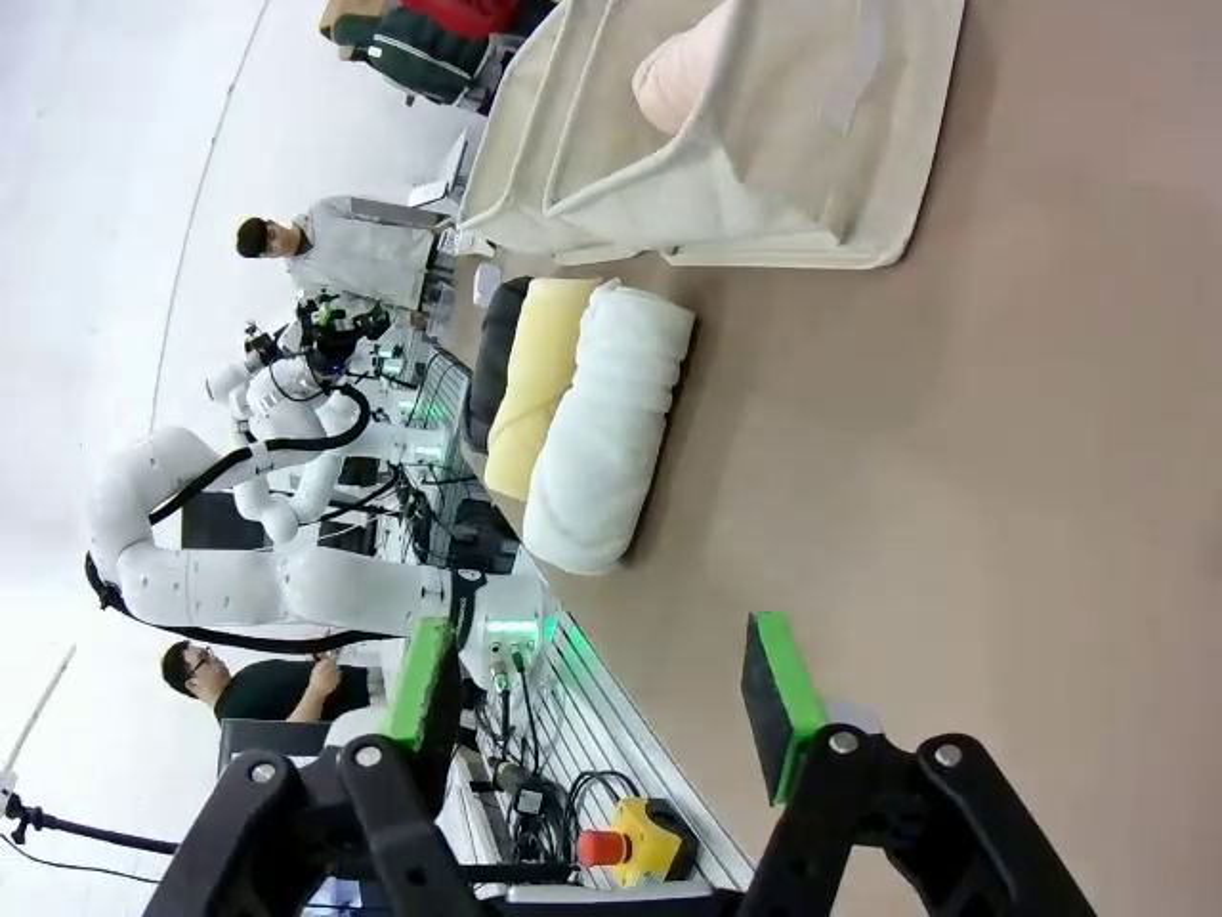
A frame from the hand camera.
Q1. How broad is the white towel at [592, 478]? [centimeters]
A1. approx. 7.8 centimeters

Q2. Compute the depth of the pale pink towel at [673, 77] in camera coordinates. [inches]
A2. approx. 16.8 inches

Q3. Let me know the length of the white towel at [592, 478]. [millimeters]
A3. approx. 203 millimeters

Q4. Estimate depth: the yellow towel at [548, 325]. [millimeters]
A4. approx. 633 millimeters

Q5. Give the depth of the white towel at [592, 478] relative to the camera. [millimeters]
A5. approx. 484 millimeters

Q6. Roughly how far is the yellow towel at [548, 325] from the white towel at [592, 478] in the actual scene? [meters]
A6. approx. 0.210 meters

